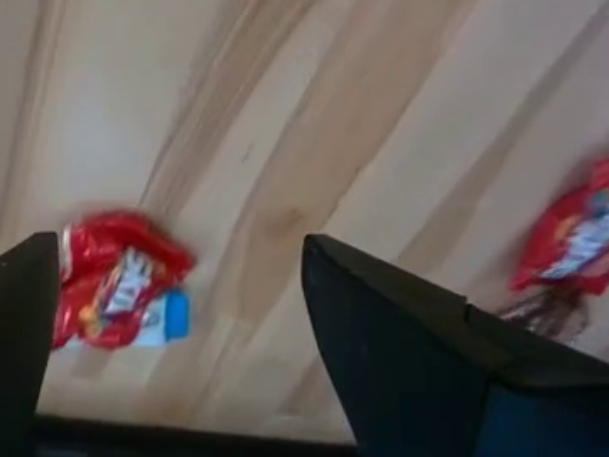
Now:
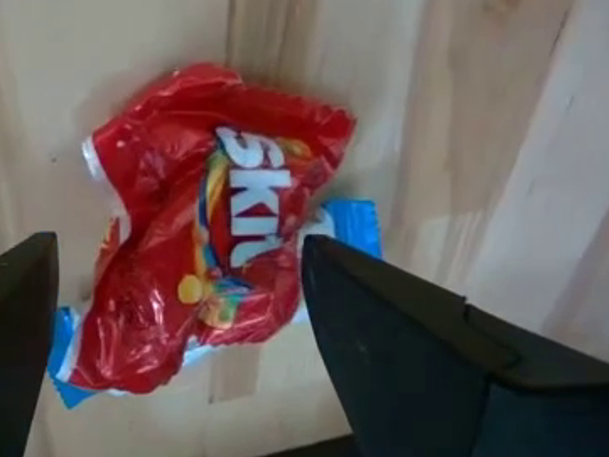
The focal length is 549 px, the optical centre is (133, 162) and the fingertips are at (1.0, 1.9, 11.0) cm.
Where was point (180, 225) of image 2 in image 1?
[92, 283]
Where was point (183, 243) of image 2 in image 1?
[90, 291]
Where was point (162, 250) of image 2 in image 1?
[80, 291]
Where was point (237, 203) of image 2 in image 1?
[121, 284]
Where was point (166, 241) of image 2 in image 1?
[83, 287]
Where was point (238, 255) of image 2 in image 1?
[112, 307]
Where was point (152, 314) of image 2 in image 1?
[61, 318]
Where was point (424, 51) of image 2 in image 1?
[236, 236]
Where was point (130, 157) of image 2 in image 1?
[83, 245]
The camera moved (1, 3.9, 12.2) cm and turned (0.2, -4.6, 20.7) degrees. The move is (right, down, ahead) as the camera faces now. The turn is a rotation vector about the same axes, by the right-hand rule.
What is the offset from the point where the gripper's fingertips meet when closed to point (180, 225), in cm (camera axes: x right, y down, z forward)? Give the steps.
In image 1: (92, 283)
Lens distortion: small
Corrected for the turn = (92, 283) rotated by (-0.2, 4.6, -20.7) degrees = (181, 284)
Disparity in y = 284 - 225 = 59 px
Pixels from centre = 284 - 162 = 122 px
Depth = (focal length * move down - pixels from centre * move ahead) / disparity = (549 * 3.9 - 122 * 12.2) / 59 = (2141.1 - 1488.4) / 59 = 652.7 / 59 = 11.1 cm
Right of the camera = (x - centre x) * depth / focal length = (180 - 133) * 11.1 / 549 = 1.0 cm
Down from the camera = (y - centre y) * depth / focal length = (225 - 162) * 11.1 / 549 = 1.3 cm
From the fingertips = (right, down, depth) - fingertips = (1.0, 1.3, 11.1) - (1.0, 1.9, 11.0) = (0.0, -0.6, 0.1) cm
Between the fingers? yes
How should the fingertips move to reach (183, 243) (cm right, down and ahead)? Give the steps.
In image 1: (90, 291)
Lens distortion: small
Corrected for the turn = (90, 291) rotated by (-0.2, 4.6, -20.7) degrees = (182, 292)
Disparity in y = 292 - 243 = 49 px
Pixels from centre = 292 - 162 = 130 px
Depth = (focal length * move down - pixels from centre * move ahead) / disparity = (549 * 3.9 - 130 * 12.2) / 49 = (2141.1 - 1586) / 49 = 555.1 / 49 = 11.3 cm
Right of the camera = (x - centre x) * depth / focal length = (183 - 133) * 11.3 / 549 = 1.0 cm
Down from the camera = (y - centre y) * depth / focal length = (243 - 162) * 11.3 / 549 = 1.7 cm
From the fingertips = (right, down, depth) - fingertips = (1.0, 1.7, 11.3) - (1.0, 1.9, 11.0) = (0.0, -0.2, 0.3) cm
Between the fingers? yes
